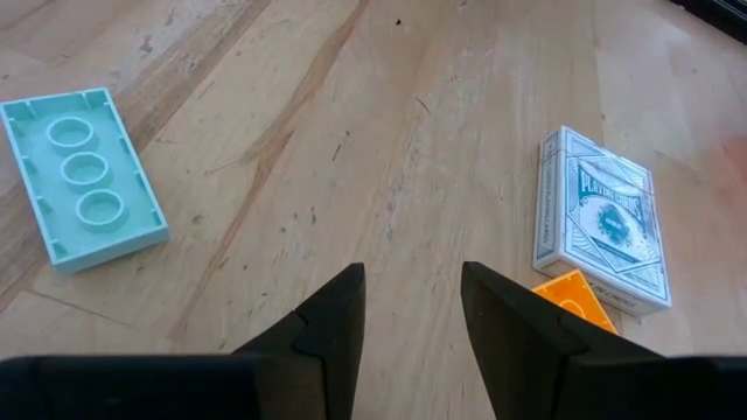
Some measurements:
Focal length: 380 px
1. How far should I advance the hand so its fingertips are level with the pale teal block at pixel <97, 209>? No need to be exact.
Looks like 2 cm.
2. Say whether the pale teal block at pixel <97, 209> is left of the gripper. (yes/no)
Yes
